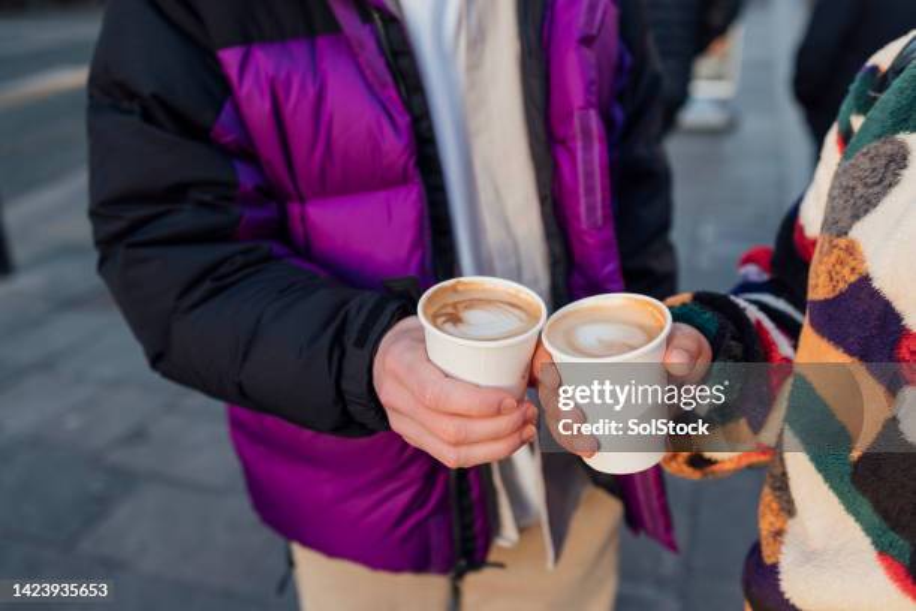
What's the physical length of the cup rim at (615, 357)? A rough figure will do.
Answer: approximately 8 cm
